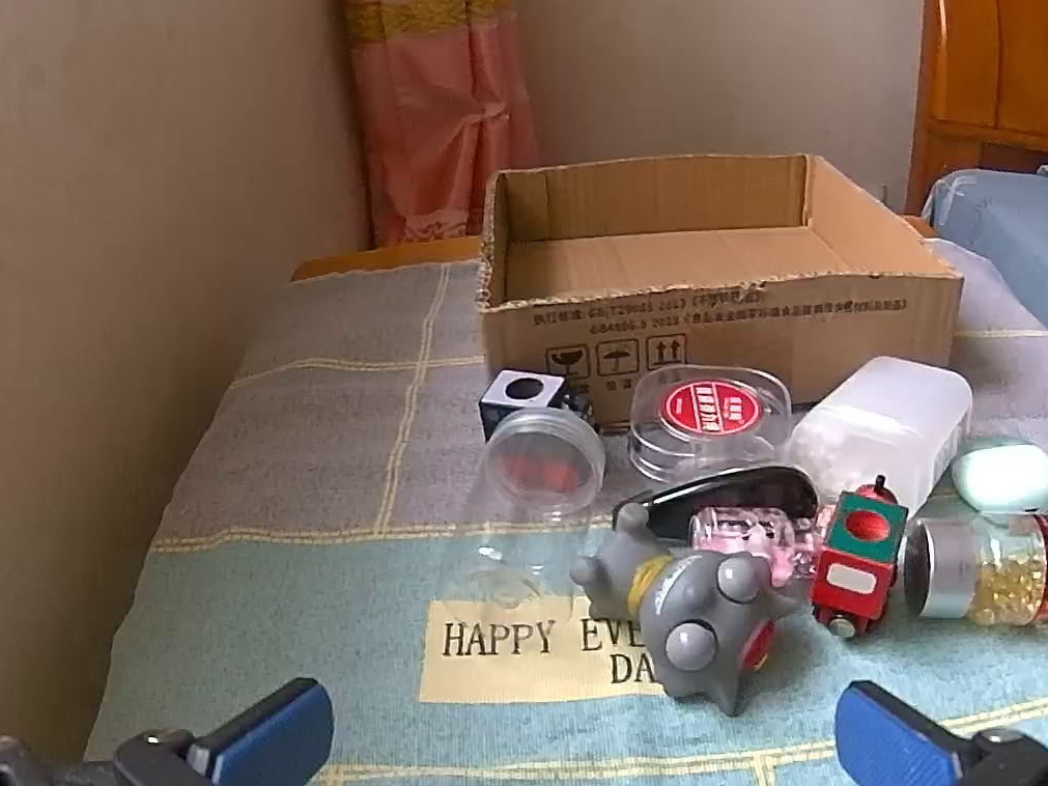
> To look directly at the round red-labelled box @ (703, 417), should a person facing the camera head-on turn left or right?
left
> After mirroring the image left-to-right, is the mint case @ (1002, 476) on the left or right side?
left
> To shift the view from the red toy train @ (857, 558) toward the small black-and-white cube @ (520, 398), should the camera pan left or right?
left
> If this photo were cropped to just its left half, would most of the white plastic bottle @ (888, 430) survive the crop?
no
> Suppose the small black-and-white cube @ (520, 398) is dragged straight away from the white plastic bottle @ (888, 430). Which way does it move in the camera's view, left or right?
left
